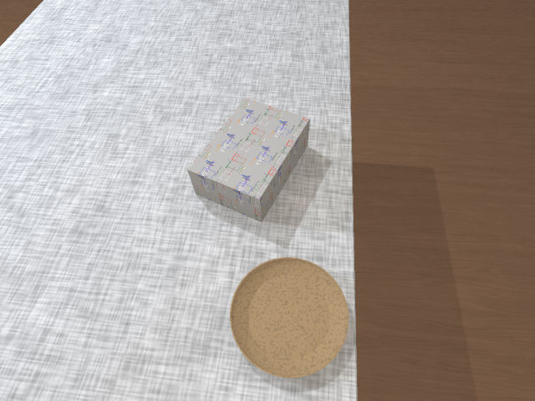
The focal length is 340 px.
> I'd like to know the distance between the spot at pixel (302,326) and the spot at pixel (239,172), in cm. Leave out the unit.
26.3
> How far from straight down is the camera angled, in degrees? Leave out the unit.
34
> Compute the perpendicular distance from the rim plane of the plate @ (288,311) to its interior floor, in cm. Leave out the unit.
1.4
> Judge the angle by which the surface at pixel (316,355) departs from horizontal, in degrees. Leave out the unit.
22
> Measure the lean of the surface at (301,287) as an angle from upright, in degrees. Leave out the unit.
90
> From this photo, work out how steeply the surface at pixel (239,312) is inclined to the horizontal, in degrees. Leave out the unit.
26
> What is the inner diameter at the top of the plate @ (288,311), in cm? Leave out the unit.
17.0
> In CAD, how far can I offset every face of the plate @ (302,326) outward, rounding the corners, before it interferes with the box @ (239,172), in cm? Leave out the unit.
8.1
